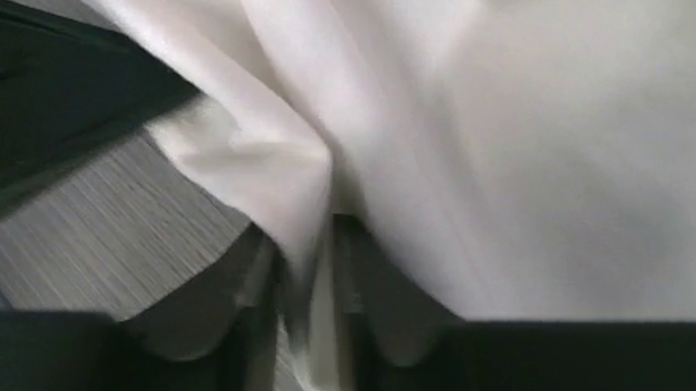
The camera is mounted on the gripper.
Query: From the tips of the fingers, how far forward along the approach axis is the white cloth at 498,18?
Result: Something like 1.4 cm.
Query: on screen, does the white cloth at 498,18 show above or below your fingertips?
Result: In the image, the white cloth at 498,18 is above the fingertips.
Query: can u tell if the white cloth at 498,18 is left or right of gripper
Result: Pretty sure it's right.
